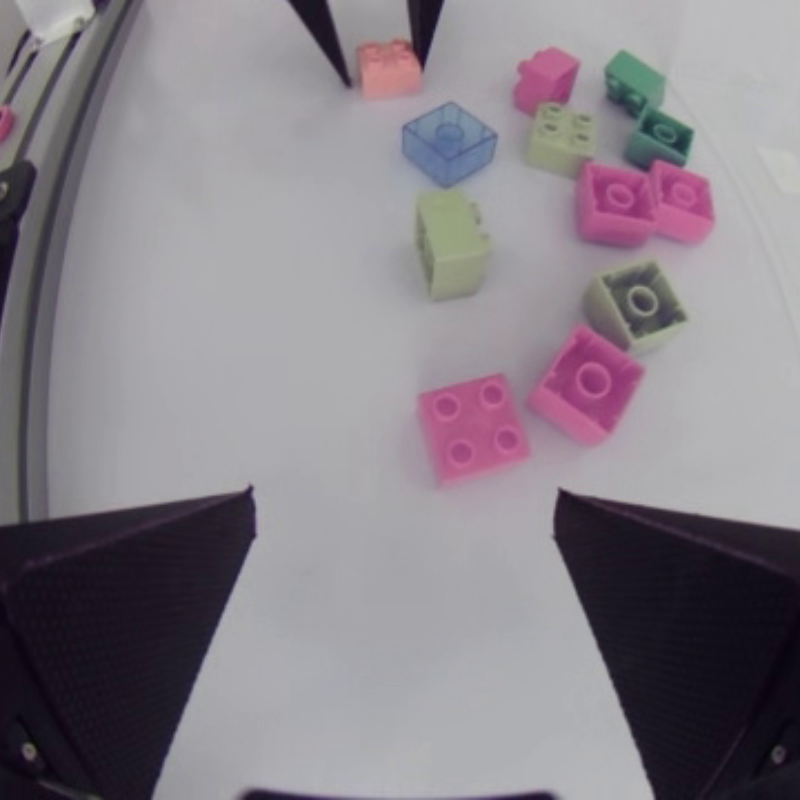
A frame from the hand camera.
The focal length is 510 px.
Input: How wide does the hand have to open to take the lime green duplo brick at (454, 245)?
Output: ~1.0 inches.
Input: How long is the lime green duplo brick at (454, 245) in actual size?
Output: ~1.7 inches.
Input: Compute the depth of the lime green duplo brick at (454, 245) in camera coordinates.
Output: ~7.0 inches.
